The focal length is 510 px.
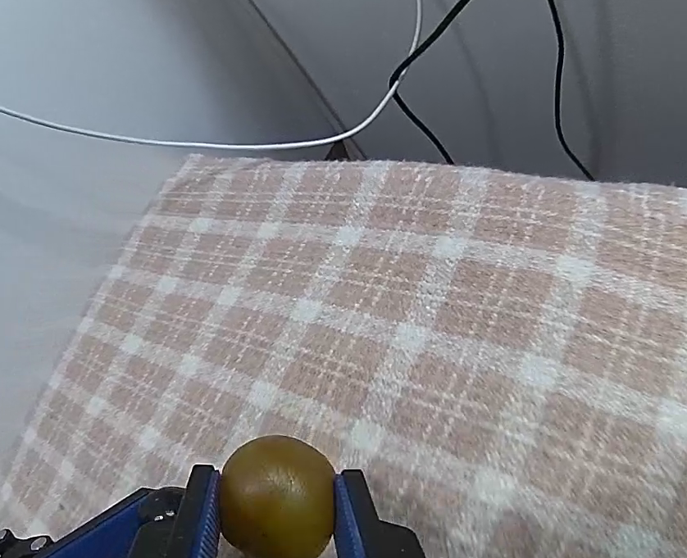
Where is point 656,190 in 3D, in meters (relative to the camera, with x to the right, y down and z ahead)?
(0.123, -0.039, 0.169)

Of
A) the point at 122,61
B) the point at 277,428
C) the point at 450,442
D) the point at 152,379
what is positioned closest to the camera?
the point at 450,442

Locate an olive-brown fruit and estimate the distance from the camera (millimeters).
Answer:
[278,510], 113 millimeters

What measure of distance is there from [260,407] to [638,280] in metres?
0.15

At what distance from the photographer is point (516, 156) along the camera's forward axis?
0.41 meters

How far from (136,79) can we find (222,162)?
0.305 ft

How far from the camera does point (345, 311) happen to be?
20.0 centimetres

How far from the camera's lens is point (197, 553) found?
80mm

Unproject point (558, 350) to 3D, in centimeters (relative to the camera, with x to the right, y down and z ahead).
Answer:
(7.0, 2.1, 15.2)

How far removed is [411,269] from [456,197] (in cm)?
3.7

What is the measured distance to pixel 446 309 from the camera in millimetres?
179

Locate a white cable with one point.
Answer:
(138,140)

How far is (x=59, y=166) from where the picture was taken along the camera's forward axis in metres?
0.28

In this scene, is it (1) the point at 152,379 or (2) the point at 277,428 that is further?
(1) the point at 152,379

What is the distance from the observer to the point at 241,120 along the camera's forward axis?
39.4cm

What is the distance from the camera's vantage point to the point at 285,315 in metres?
0.21

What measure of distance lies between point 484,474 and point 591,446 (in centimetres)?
3.4

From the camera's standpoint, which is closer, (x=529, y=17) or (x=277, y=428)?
(x=277, y=428)

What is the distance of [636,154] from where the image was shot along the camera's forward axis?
332 millimetres
